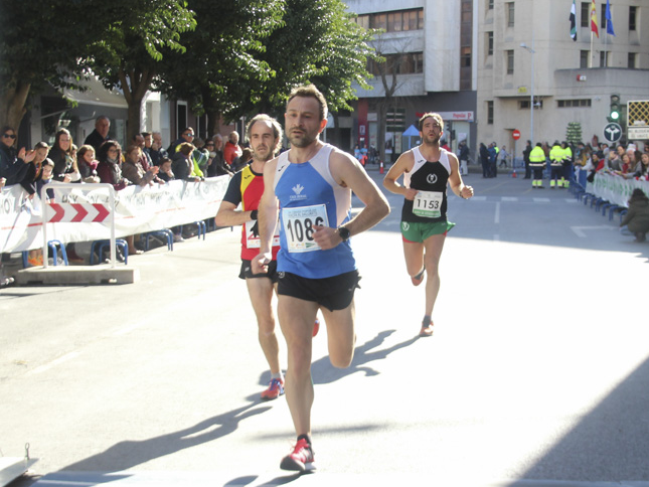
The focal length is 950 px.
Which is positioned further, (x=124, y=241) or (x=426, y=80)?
(x=426, y=80)

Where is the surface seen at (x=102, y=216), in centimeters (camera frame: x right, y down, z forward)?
(-307, -37, 1349)

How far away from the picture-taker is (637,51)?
202ft

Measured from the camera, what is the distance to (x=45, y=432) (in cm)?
569

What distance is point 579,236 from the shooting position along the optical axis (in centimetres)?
1791

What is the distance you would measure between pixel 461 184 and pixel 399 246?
7175mm

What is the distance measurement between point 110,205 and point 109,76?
11755 millimetres

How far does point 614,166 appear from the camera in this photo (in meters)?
26.4

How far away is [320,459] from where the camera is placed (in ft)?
16.6

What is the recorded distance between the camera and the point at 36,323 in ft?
31.0

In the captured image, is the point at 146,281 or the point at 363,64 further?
the point at 363,64

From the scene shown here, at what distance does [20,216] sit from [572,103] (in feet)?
173

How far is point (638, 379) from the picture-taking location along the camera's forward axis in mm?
6602

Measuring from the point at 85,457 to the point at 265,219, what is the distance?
1.65 meters

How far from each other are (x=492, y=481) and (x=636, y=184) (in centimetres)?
1722

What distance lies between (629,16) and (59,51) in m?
53.3

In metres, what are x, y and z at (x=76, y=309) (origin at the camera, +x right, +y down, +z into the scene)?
(-2.60, 0.69, 10.30)

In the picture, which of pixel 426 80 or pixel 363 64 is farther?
pixel 426 80

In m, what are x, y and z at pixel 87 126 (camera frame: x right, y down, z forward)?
(-6.95, -3.46, 28.54)

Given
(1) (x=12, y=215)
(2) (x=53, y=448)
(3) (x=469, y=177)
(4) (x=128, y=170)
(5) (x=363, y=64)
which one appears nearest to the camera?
(2) (x=53, y=448)

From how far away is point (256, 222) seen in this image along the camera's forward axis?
648 centimetres

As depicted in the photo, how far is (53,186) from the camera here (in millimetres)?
12809

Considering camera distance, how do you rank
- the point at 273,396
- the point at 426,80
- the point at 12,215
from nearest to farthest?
the point at 273,396 < the point at 12,215 < the point at 426,80
